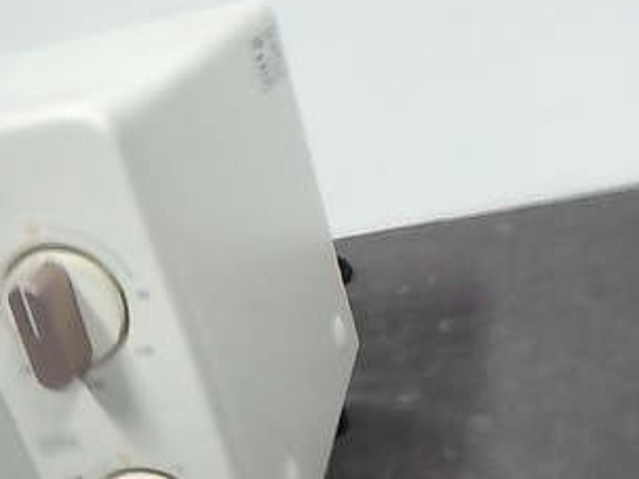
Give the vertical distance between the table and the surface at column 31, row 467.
approx. 10.1 cm
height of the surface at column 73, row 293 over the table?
approx. 15.9 cm
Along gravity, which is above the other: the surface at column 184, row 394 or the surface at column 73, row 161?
the surface at column 73, row 161
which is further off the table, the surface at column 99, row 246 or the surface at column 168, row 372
the surface at column 99, row 246
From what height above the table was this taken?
approx. 23.9 cm
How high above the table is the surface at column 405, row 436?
approx. 0.0 cm
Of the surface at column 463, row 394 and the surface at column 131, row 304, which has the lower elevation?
the surface at column 463, row 394
